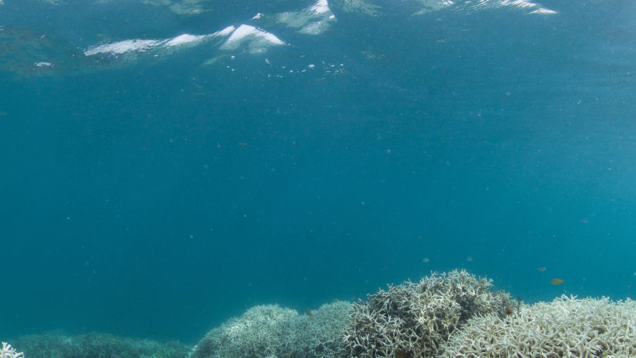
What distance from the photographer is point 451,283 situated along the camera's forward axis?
20.4 ft

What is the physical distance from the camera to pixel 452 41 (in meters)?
19.4

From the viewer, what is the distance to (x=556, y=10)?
16725 millimetres

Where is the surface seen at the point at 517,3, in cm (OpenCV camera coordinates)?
(696, -608, 1640)

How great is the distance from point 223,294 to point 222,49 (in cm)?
4983

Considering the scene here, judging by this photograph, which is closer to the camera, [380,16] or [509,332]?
[509,332]

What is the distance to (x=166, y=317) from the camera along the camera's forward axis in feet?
155

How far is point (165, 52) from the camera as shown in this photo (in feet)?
68.4

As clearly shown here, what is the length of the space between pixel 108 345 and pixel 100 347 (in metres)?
0.26

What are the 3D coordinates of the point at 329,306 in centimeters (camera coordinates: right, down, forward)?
(27, 307, 1063)

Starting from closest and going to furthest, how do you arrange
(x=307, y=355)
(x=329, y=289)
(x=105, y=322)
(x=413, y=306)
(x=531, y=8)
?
(x=413, y=306)
(x=307, y=355)
(x=531, y=8)
(x=105, y=322)
(x=329, y=289)

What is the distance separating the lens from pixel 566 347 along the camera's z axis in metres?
3.68

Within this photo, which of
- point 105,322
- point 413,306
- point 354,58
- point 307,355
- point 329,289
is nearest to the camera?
point 413,306

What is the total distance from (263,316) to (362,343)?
6.14 meters

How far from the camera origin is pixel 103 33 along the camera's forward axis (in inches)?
744

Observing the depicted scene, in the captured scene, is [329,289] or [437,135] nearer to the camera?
[437,135]

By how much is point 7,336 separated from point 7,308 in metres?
39.3

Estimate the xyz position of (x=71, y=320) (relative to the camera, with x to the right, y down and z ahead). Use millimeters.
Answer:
(-28362, 16404, 50924)

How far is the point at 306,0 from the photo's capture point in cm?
1681

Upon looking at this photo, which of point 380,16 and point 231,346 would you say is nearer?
point 231,346

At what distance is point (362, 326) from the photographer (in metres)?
5.95

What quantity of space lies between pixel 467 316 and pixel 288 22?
1495 centimetres

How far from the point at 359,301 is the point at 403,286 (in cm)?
70
